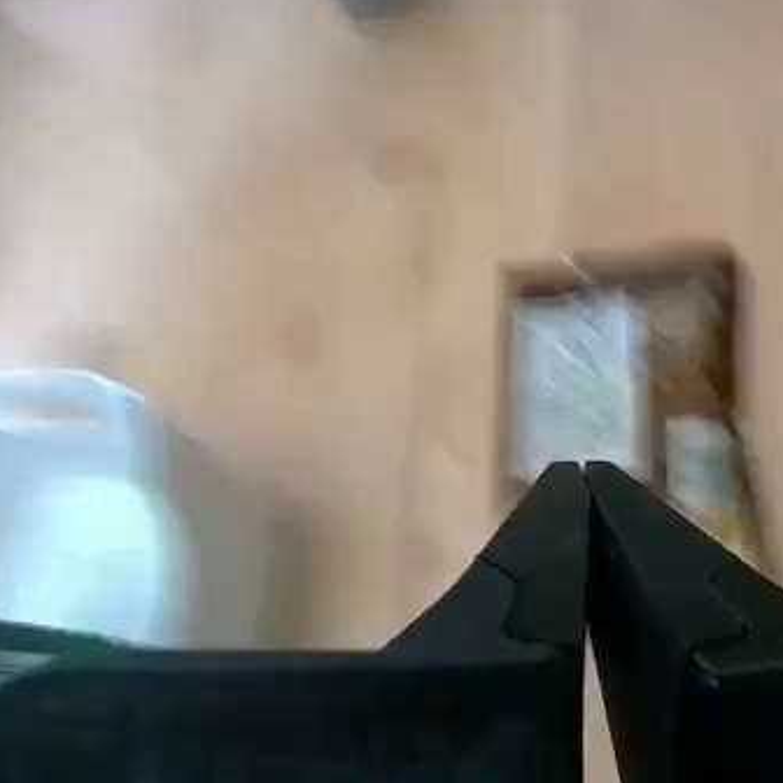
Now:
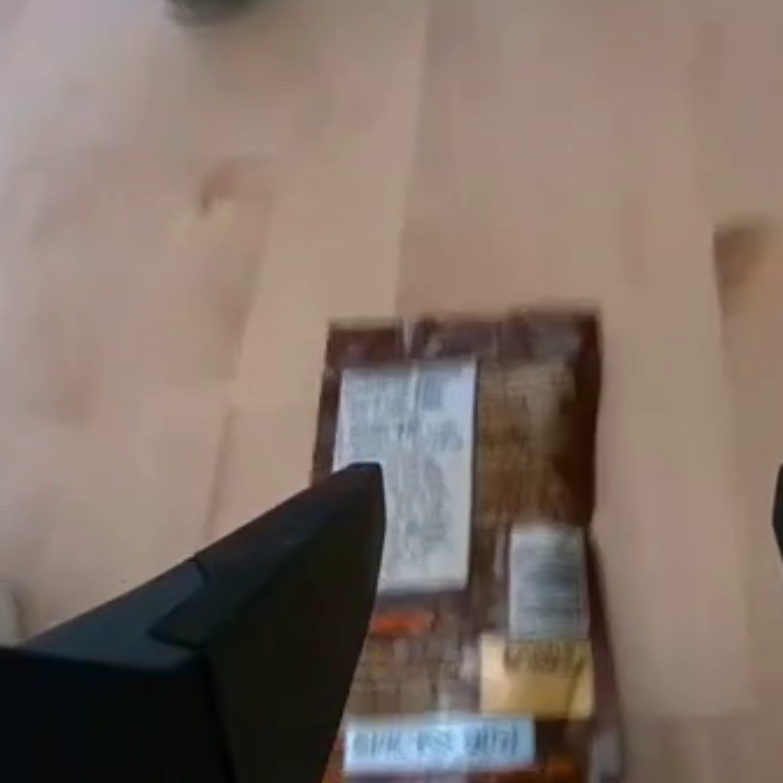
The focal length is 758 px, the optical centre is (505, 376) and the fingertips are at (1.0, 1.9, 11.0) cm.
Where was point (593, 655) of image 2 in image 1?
[742, 520]
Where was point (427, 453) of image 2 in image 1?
[593, 366]
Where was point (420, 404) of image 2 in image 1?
[582, 327]
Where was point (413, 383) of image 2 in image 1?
[574, 310]
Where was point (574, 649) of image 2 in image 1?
[726, 513]
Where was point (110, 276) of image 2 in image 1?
[314, 240]
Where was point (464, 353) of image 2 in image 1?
[615, 282]
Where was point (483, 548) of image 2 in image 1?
[644, 437]
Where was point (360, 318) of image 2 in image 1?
[526, 260]
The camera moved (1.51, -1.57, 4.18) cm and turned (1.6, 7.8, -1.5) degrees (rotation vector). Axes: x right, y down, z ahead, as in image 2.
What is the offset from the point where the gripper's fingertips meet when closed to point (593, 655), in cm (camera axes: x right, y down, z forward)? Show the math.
Same point in image 1: (742, 520)
Lens distortion: small
With the camera's turn undone = (742, 520) rotated by (-1.6, -7.8, 1.5) degrees = (630, 542)
Parallax in y = 542 - 655 = -113 px
Pixels from centre = 542 - 376 = 166 px
Depth = (focal length · move down - pixels from centre · move ahead) / parallax = (758 · (-1.57) - 166 · 4.18) / (-113) = (-1190.06 - 693.88) / (-113) = -1883.94 / (-113) = 16.7 cm
Right of the camera = (x - centre x) · depth / focal length = (593 - 505) · 16.7 / 758 = 1.9 cm
Down from the camera = (y - centre y) · depth / focal length = (655 - 376) · 16.7 / 758 = 6.1 cm
Offset = (right, down, depth) - fingertips = (1.9, 6.1, 16.7) - (1.0, 1.9, 11.0) = (0.9, 4.2, 5.7) cm
Between the fingers? no
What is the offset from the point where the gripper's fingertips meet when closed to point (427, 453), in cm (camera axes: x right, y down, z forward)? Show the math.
Same point in image 1: (593, 366)
Lens distortion: small
With the camera's turn undone = (593, 366) rotated by (-1.6, -7.8, 1.5) degrees = (489, 388)
Parallax in y = 388 - 453 = -65 px
Pixels from centre = 388 - 376 = 12 px
Depth = (focal length · move down - pixels from centre · move ahead) / parallax = (758 · (-1.57) - 12 · 4.18) / (-65) = (-1190.06 - 50.16) / (-65) = -1240.22 / (-65) = 19.1 cm
Right of the camera = (x - centre x) · depth / focal length = (427 - 505) · 19.1 / 758 = -2.0 cm
Down from the camera = (y - centre y) · depth / focal length = (453 - 376) · 19.1 / 758 = 1.9 cm
Offset = (right, down, depth) - fingertips = (-2.0, 1.9, 19.1) - (1.0, 1.9, 11.0) = (-3.0, 0.0, 8.1) cm
Between the fingers? no
